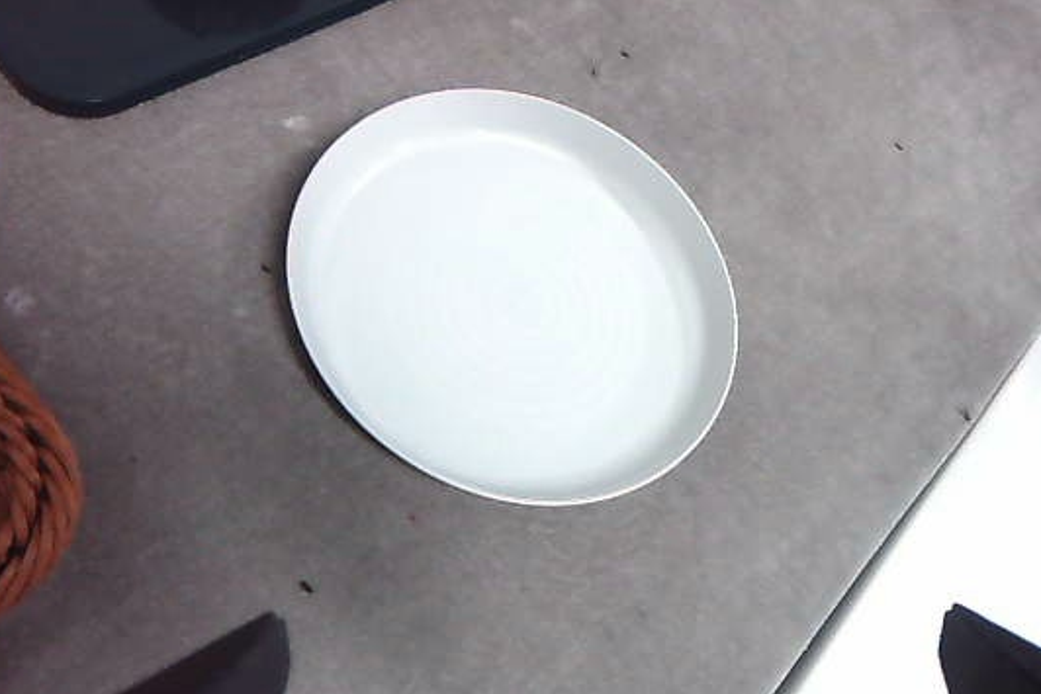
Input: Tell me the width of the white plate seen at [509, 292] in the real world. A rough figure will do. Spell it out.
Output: nineteen centimetres
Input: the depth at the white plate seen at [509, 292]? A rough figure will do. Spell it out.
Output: thirty-seven centimetres
